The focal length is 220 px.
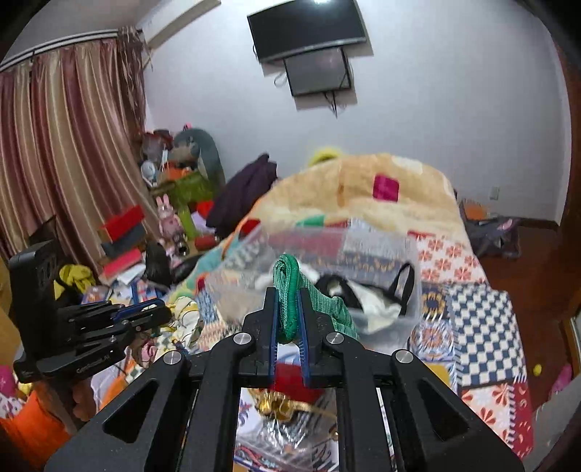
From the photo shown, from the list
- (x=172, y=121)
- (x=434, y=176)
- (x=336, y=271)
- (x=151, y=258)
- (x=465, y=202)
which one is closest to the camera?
(x=336, y=271)

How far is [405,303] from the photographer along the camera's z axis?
0.740 ft

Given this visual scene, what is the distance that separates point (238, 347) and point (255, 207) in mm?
779

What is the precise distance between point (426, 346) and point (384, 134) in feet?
4.592

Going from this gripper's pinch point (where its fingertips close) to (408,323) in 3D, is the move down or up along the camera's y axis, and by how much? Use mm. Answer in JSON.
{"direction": "down", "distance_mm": 43}

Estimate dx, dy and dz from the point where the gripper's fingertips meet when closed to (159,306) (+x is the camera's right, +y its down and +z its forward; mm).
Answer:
(-120, 26, 56)

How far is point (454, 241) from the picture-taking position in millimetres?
444

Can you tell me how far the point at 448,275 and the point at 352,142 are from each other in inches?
48.80

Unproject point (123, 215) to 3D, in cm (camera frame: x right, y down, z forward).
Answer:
(-88.6, -13.8, 100.4)

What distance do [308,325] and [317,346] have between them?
13mm

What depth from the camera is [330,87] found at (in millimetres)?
1128

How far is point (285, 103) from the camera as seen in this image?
1.358m

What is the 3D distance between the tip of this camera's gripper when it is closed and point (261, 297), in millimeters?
118

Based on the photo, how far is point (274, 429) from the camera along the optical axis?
149 millimetres

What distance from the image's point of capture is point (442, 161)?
115.8cm

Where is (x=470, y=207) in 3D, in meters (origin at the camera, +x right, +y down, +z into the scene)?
(1.173, -0.208, 1.042)

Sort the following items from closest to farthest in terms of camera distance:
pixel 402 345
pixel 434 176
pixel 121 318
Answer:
pixel 121 318, pixel 402 345, pixel 434 176

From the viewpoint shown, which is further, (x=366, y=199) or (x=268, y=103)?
(x=268, y=103)

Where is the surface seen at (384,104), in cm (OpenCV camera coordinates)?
(63.4, -85.7, 112.5)

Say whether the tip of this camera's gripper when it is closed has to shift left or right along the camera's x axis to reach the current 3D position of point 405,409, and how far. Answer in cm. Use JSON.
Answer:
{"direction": "right", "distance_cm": 3.6}

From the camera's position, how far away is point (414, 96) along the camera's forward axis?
3.305 feet

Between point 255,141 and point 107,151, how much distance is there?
125.9cm

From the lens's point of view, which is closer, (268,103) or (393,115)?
(393,115)

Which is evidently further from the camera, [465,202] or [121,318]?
[465,202]

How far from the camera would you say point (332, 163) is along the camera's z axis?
2.500 feet

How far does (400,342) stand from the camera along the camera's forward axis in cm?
20.2

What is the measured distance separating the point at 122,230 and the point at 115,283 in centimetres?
36.4
